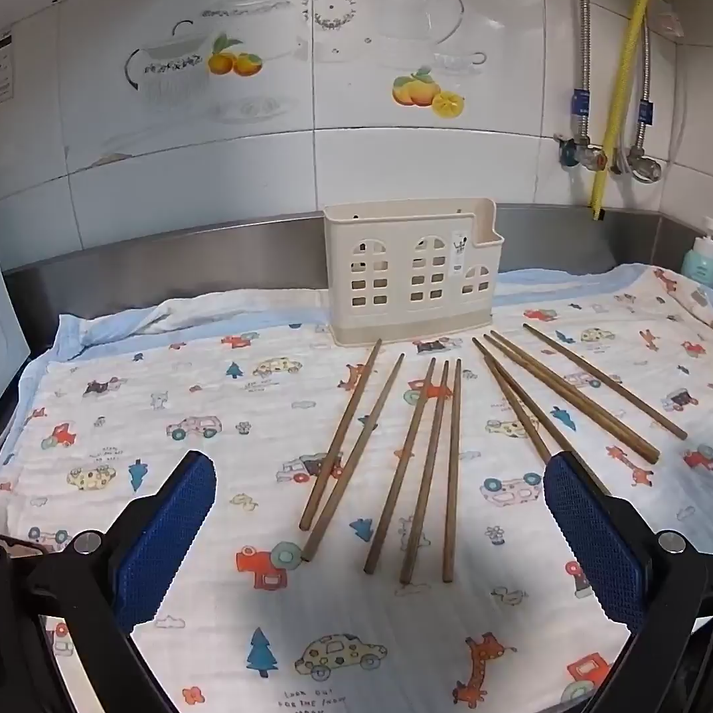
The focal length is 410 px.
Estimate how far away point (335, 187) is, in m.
0.500
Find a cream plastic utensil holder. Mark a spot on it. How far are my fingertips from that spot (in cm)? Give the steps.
Where the fingertips would meet: at (378, 446), depth: about 13.1 cm
Cream plastic utensil holder: at (409, 268), depth: about 41.2 cm
Forward = object depth - fingertip depth = 41.2 - 13.1 = 28.1 cm
Right of the fingertips: about 3.1 cm
Down from the fingertips: about -10.7 cm
Total distance = sqrt(forward^2 + right^2 + down^2) = sqrt(28.1^2 + 3.1^2 + (-10.7)^2) = 30.2 cm
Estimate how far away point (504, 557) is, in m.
0.234
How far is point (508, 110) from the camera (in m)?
0.494
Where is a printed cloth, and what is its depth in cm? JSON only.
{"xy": [284, 658], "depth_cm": 17.5}
